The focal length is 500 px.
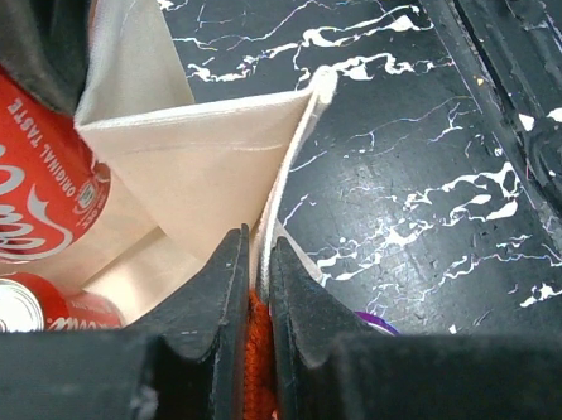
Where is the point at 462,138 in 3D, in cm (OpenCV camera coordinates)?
(14.4, -5.7, 39.3)

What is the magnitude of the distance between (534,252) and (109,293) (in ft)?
1.012

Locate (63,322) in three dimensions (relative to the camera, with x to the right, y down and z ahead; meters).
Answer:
(-0.113, 0.058, 0.256)

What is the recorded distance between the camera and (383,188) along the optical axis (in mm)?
382

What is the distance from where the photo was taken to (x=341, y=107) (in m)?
0.400

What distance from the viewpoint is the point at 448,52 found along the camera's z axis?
41.6cm

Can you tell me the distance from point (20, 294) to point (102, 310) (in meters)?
0.069

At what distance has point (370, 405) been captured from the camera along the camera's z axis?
3.2 centimetres

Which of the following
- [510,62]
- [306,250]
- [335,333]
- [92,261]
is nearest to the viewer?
[335,333]

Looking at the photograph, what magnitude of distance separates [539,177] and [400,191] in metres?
0.110

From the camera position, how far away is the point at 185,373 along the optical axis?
42 millimetres

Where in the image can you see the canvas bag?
(202, 159)

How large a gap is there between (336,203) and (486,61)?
18.3cm

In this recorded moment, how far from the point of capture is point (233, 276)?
0.352 ft

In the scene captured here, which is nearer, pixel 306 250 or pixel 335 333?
pixel 335 333

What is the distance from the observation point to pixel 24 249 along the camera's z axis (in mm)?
172

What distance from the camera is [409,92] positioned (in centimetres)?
40.3

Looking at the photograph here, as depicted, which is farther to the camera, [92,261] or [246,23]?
[246,23]
